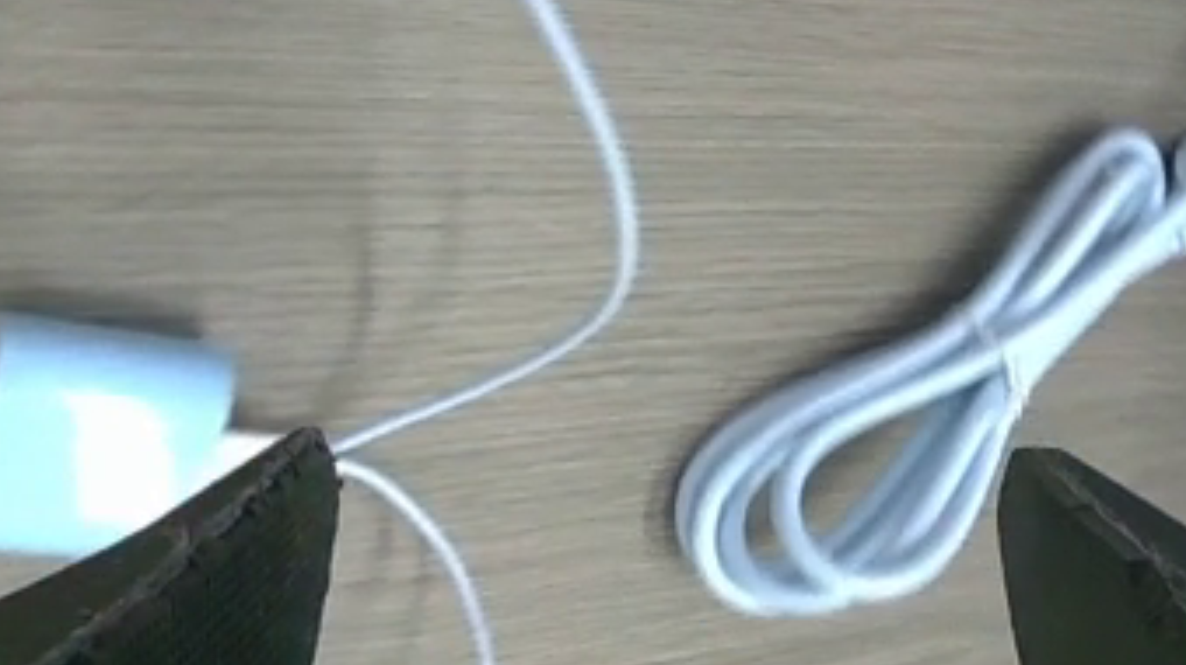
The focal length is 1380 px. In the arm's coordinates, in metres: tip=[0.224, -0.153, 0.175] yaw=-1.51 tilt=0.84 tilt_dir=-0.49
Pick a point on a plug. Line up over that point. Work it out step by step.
Plug: pixel (96, 425)
Going straight down, the gripper lands at: (290, 254)
Error right in the picture ≈ -0.043 m
Error up in the picture ≈ -0.023 m
Picture right, in the arm's axes = (cos(yaw), sin(yaw)) = (cos(-1.51), sin(-1.51)) = (0.061, -0.998)
Picture up, in the arm's axes = (-sin(yaw), cos(yaw)) = (0.998, 0.061)
Move = error right × picture right + error up × picture up = -0.043 × (0.061, -0.998) + (-0.023) × (0.998, 0.061) = (-0.026, 0.042) m
Target = tip + move = (0.224, -0.153) + (-0.026, 0.042) = (0.198, -0.111) m
Distance to move = √((-0.026)² + 0.042²) = 0.049 m
Lined up already (within 0.02 m)? 0.049 ≥ 0.02, so no
